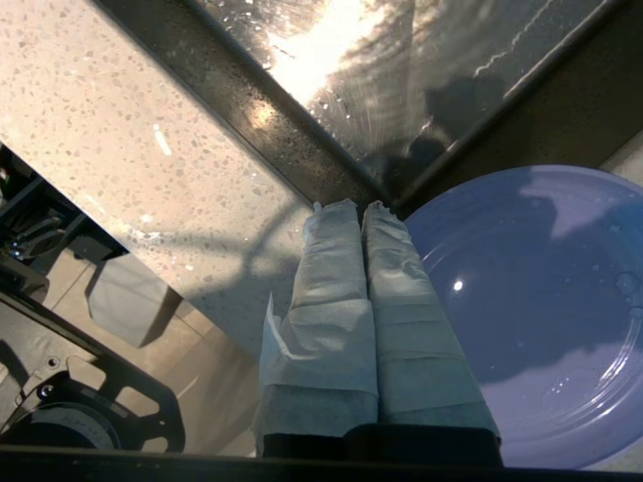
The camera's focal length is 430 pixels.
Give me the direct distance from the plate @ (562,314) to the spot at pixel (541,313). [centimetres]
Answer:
I get 1 cm.
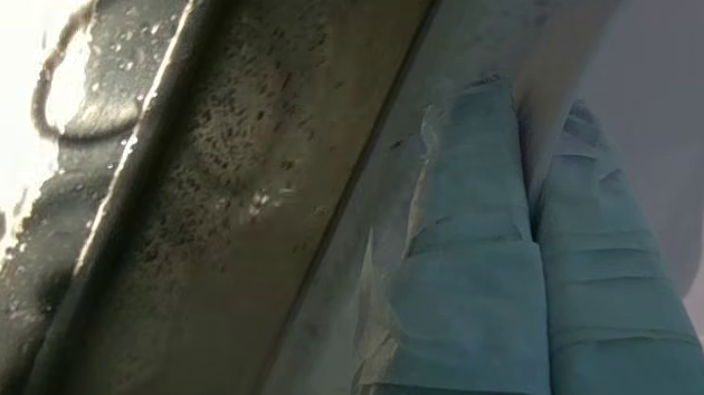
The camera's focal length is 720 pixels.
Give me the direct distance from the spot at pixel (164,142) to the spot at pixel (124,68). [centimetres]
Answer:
I get 4 cm.
